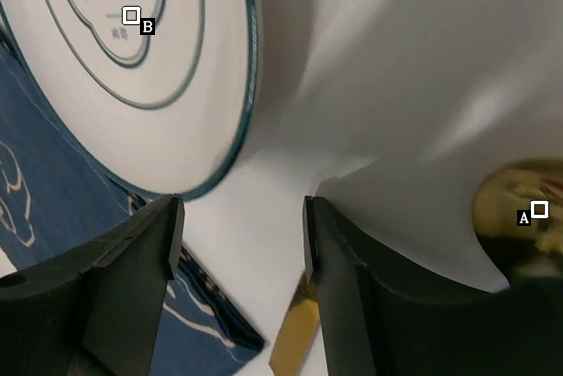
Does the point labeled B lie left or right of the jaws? The point labeled B lies to the gripper's left.
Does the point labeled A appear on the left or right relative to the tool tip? To grasp the point labeled A, the jaws have to slide right.
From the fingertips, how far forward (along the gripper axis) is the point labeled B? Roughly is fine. Depth-wise, along the approach, the point labeled B lies in front of the fingers by 69mm.
